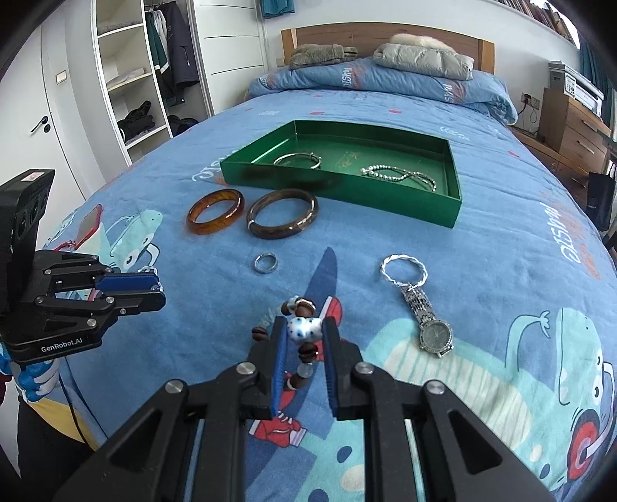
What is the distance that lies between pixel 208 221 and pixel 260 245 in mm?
93

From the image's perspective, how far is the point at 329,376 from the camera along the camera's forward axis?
0.078 meters

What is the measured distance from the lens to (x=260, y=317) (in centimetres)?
16.9

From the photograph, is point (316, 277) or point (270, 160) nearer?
point (316, 277)

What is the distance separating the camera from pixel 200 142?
536 millimetres

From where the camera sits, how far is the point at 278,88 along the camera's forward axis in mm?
1139

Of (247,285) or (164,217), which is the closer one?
(247,285)

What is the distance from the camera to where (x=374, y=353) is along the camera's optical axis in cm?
14.2

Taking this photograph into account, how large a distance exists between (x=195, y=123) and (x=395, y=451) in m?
1.840

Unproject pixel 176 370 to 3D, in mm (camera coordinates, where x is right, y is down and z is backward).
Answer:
(-97, 84, -146)

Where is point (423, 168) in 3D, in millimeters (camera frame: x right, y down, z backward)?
(173, -134, -300)

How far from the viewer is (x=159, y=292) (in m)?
0.159

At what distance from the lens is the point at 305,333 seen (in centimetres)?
11.2

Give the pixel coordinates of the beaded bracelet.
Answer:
(304, 331)

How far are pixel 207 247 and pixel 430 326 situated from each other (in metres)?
0.216

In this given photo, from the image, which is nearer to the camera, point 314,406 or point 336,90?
point 314,406

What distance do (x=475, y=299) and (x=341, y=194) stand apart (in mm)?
168

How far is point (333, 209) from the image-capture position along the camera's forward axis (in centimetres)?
24.2
